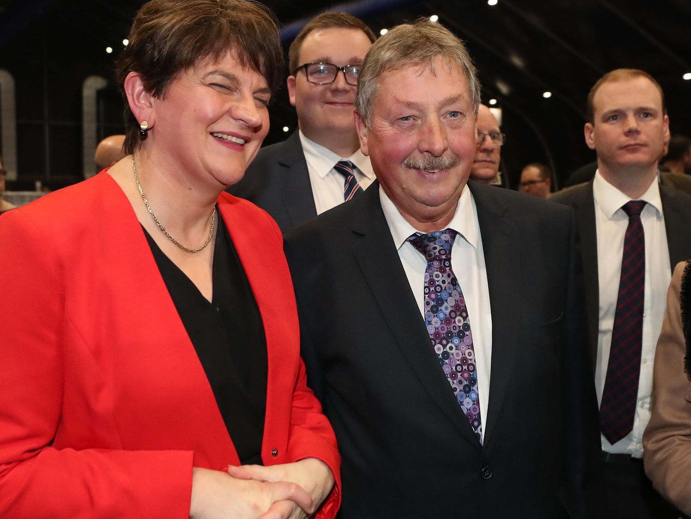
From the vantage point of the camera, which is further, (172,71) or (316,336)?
(316,336)

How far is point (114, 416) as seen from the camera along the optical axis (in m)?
1.34

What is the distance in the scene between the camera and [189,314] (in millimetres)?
1478

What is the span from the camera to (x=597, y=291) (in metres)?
2.84

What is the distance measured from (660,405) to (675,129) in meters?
8.56

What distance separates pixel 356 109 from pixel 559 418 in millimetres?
1003

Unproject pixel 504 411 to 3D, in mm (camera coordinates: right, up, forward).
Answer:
(383, -366, 1708)

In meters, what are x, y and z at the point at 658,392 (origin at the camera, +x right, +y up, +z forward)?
(0.83, -0.35, 1.90)

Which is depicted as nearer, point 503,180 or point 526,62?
point 526,62

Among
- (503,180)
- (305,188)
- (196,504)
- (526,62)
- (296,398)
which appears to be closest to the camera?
(196,504)

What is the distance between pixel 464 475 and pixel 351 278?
0.55 meters

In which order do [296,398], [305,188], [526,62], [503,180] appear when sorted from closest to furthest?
[296,398] < [305,188] < [526,62] < [503,180]

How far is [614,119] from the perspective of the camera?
127 inches

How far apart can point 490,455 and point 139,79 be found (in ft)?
3.87

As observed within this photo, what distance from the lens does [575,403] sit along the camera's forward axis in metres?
1.95

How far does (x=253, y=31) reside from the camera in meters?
1.51

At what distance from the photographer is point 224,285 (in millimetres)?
1602

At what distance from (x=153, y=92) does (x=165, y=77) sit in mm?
47

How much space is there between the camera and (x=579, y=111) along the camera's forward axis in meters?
10.2

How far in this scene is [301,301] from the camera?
1847 millimetres

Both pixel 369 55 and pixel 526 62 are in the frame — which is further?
pixel 526 62

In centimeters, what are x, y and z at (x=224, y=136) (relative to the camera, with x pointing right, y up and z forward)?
(-26, 26, 151)

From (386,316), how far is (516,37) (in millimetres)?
8233
